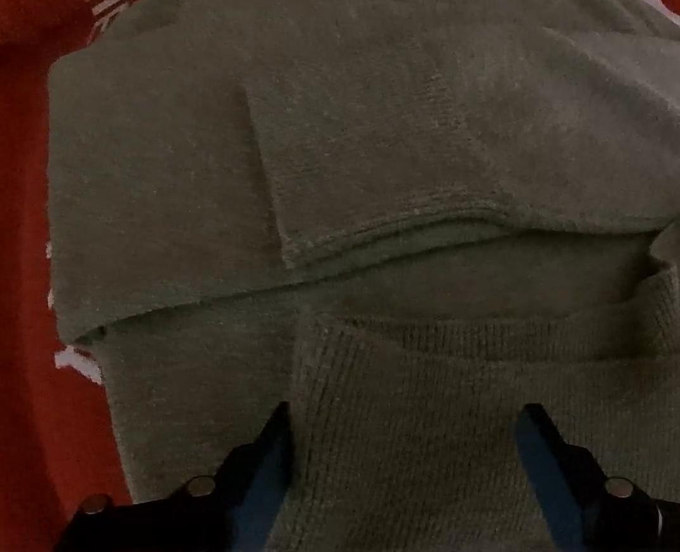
**Question:** From the camera's point of view, is the spot at column 577, row 56 or the spot at column 517, row 543 farther away? Reply in plain English.
**Answer:** The spot at column 577, row 56 is further.

**Question:** How much greater is the camera distance to the spot at column 190, row 105 than to the spot at column 562, row 379, in millimetres? A rough figure will do. Reply in plain English.
**Answer:** The spot at column 190, row 105 is 30 millimeters farther back.

**Question:** how far is it the spot at column 562, row 379 to the spot at column 253, row 209
[millimetres] A rough figure will do. Reply in plain English.
**Answer:** 123 millimeters or so.

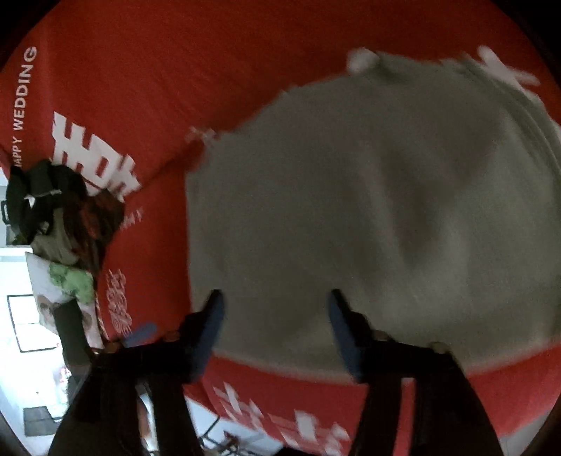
**Question:** From the camera's point of view, is the spot at column 157, row 244 or the spot at column 340, row 123 farther away? Reply in plain English.
**Answer:** The spot at column 157, row 244 is further.

**Question:** how far is it the spot at column 101, row 206 to the garment located at column 368, row 210
[millimetres] A rough figure will do. Reply in plain English.
**Answer:** 582 millimeters or so.

